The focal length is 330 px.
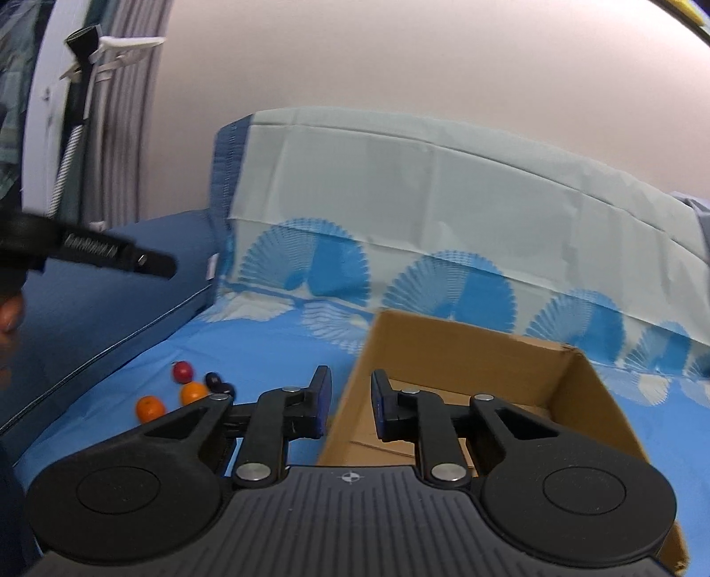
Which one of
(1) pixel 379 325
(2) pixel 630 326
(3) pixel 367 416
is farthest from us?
(2) pixel 630 326

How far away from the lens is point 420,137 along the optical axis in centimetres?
58.5

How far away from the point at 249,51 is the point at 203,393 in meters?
0.884

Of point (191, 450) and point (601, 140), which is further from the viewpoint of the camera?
point (601, 140)

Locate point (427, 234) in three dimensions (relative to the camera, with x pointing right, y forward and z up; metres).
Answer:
(0.142, 0.610, 0.121)

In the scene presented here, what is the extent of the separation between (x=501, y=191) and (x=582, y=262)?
0.756 ft

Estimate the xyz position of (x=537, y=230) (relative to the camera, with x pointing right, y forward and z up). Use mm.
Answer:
(368, 574, 136)

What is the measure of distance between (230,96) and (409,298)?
0.740 metres

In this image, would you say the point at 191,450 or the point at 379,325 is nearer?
the point at 191,450

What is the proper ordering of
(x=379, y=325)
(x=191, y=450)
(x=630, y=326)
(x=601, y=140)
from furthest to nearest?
(x=601, y=140) → (x=630, y=326) → (x=379, y=325) → (x=191, y=450)

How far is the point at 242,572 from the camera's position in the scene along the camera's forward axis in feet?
0.104

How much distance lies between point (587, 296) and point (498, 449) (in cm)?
68.4

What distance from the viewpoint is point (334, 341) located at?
1.849ft

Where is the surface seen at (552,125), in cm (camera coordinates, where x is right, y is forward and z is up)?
(49.6, 62.7, 42.8)

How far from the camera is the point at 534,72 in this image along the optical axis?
59.2 centimetres

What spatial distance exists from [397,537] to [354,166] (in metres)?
0.643

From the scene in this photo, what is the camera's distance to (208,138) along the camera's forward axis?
81.4 centimetres

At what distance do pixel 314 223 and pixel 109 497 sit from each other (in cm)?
62.6

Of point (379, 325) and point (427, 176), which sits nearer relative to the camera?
point (379, 325)

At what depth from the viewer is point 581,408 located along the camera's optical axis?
0.319m

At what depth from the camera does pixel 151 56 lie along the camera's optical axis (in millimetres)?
695

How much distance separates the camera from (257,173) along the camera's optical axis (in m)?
0.643

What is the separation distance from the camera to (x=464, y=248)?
1.976ft
